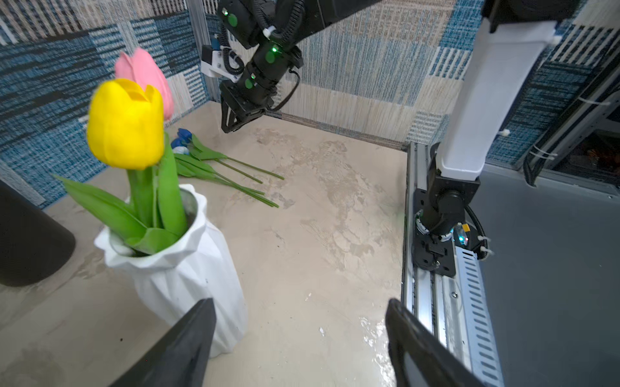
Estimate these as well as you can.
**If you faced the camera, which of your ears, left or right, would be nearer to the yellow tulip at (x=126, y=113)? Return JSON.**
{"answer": "right"}

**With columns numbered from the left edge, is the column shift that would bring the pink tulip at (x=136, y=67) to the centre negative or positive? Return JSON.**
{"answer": "positive"}

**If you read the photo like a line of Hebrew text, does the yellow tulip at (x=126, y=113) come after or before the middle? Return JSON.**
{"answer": "after"}

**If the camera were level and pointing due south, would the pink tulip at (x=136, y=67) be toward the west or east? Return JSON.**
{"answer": "east"}

